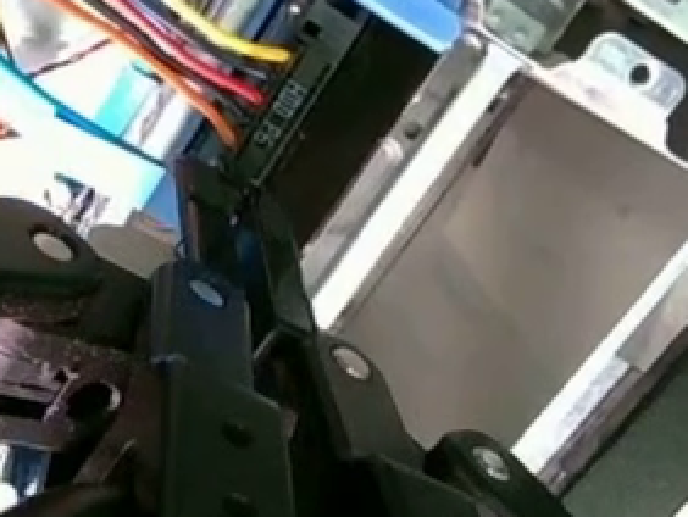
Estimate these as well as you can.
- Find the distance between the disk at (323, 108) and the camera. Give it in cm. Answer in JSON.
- {"answer_cm": 16.3}
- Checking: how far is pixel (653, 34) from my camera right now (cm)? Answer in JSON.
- {"answer_cm": 16.3}
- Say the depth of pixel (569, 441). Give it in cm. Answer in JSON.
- {"answer_cm": 17.5}
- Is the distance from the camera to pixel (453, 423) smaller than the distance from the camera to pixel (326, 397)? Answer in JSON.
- {"answer": false}
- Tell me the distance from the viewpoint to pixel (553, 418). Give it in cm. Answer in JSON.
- {"answer_cm": 17.5}
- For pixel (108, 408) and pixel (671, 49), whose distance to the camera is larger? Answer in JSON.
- {"answer": "pixel (671, 49)"}
